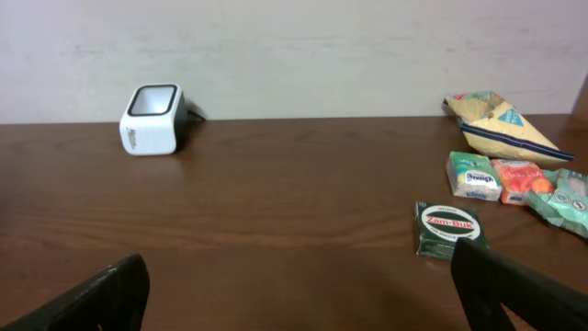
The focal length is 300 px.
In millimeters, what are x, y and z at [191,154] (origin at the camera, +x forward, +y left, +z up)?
(505, 169, 17)

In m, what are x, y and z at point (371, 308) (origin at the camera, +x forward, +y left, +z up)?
(0.260, -0.070, -0.126)

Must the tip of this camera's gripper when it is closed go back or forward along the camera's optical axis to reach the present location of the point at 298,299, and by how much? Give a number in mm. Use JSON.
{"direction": "forward", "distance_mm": 175}

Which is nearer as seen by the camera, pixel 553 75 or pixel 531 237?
pixel 531 237

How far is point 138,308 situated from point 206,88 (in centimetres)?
55.8

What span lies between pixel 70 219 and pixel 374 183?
0.398 metres

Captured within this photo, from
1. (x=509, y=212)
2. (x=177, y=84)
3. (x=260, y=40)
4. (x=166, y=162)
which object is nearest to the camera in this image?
(x=509, y=212)

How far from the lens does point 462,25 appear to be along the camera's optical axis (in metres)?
0.528

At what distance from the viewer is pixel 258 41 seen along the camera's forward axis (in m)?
0.548

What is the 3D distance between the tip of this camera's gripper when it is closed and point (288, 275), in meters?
0.210

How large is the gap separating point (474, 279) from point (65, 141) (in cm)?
68.1

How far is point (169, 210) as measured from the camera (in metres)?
0.380

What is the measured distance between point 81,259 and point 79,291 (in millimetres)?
311

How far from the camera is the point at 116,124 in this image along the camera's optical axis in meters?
0.622

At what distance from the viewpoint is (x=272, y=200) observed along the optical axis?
1.285 feet

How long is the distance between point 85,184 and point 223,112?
0.280m

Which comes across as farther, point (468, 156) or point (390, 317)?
point (468, 156)

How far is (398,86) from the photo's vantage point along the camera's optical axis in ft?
1.922

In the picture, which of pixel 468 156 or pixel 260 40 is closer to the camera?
pixel 468 156

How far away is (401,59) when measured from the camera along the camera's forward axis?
0.559m

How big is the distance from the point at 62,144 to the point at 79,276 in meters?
0.363

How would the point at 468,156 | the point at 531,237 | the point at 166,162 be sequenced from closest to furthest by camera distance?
the point at 531,237 → the point at 468,156 → the point at 166,162

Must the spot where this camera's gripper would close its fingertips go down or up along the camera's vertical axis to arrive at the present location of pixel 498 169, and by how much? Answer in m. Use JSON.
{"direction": "up", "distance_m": 0.028}

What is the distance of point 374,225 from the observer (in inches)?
13.68

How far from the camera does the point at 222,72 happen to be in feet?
1.892

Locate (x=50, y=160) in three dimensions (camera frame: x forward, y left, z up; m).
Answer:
(0.499, 0.408, 0.006)

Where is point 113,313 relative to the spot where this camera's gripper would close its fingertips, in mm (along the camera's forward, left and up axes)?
(-20, 45, -3)
